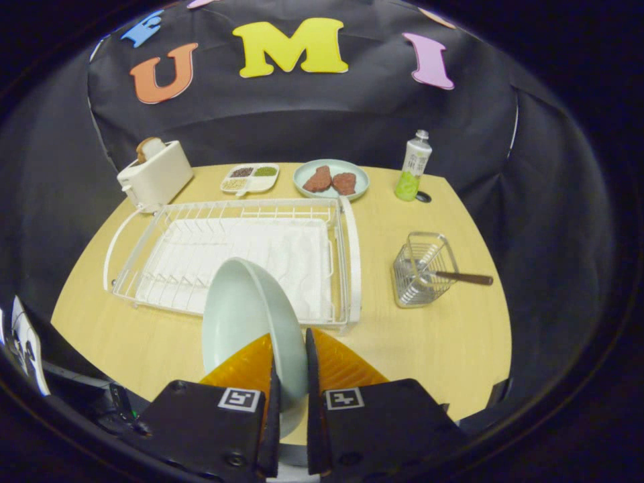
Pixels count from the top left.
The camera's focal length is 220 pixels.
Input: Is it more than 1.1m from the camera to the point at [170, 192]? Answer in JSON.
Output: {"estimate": false}
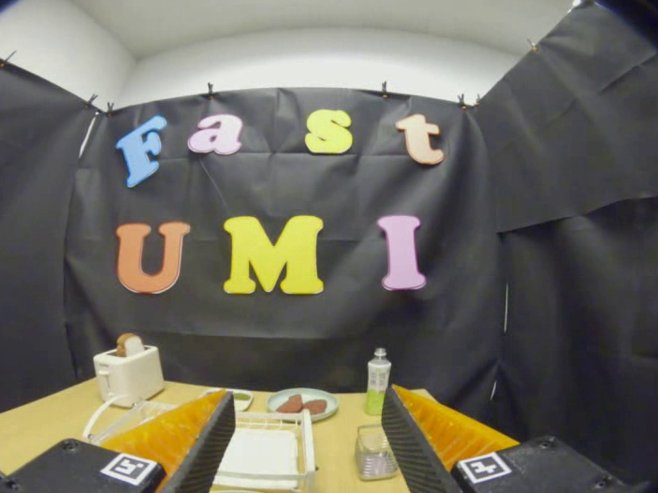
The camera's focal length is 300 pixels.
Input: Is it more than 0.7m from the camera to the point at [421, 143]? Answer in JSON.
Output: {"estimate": true}
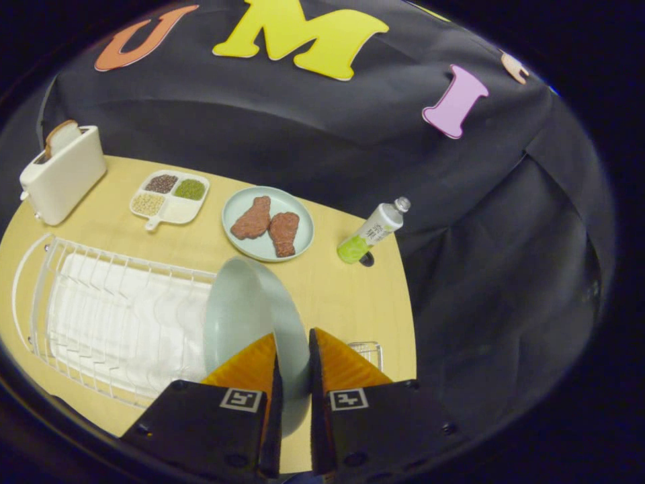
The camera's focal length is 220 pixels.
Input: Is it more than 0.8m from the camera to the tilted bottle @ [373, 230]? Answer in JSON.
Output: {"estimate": false}
